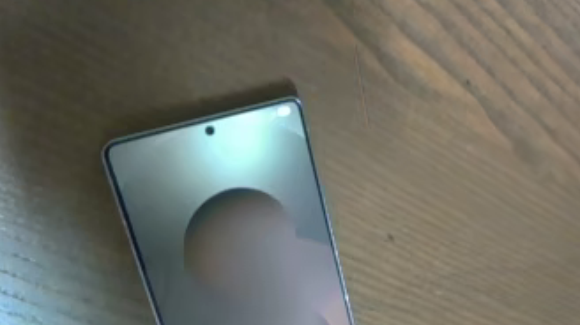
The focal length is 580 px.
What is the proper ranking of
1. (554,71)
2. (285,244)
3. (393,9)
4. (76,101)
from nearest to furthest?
(76,101), (285,244), (393,9), (554,71)

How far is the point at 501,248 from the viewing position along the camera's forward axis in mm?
296

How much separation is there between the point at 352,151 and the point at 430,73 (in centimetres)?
5.6

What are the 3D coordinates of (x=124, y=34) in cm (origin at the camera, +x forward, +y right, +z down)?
(22.0, -5.8, -4.5)

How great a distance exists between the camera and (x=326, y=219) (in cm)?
24.2

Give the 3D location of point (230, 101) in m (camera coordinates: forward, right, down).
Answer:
(0.235, -0.023, -0.023)

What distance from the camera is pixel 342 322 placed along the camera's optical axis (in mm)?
248

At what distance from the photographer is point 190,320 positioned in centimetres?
22.3

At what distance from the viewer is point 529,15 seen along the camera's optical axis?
0.976 ft

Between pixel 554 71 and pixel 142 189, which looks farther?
pixel 554 71

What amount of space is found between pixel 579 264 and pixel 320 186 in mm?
186

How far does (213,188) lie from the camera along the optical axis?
223 millimetres

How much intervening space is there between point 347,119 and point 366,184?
3.1 centimetres

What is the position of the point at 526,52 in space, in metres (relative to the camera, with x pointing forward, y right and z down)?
(0.297, 0.125, -0.058)

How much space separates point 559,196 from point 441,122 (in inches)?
3.76

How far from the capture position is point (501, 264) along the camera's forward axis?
29.6cm

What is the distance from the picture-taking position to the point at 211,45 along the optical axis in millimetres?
232

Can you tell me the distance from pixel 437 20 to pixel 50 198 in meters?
0.184

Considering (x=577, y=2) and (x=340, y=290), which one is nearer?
(x=340, y=290)

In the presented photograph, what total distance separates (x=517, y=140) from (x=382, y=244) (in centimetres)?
9.8

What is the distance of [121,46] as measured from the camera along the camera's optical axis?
21.9 centimetres

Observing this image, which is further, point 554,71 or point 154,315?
point 554,71

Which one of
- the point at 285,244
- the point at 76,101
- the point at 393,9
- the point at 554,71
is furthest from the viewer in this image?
the point at 554,71
